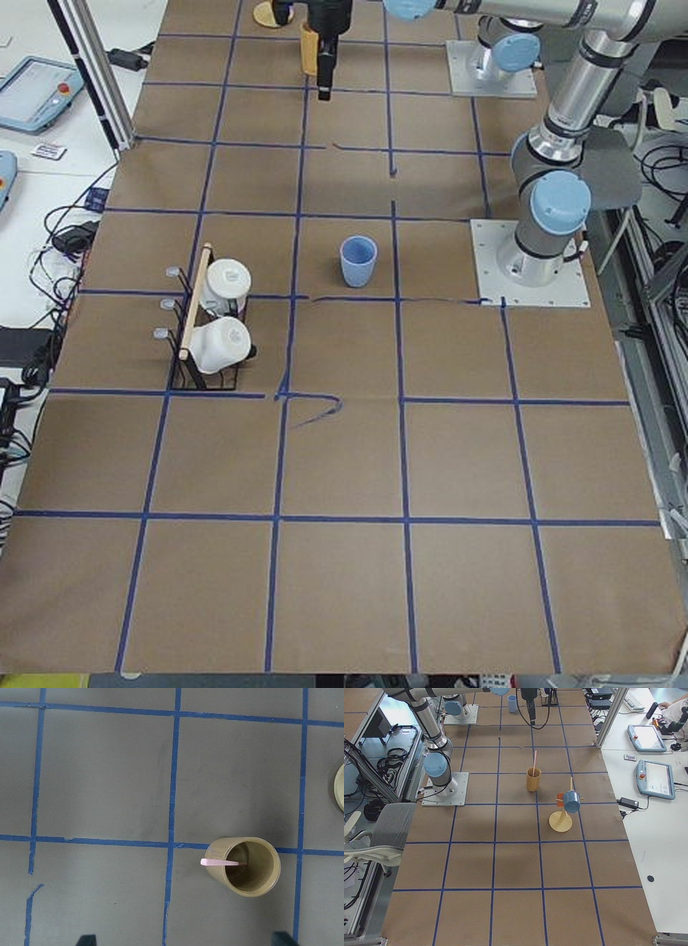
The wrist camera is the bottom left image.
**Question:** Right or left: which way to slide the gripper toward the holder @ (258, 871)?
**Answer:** right

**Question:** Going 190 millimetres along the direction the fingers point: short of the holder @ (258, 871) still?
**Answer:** yes

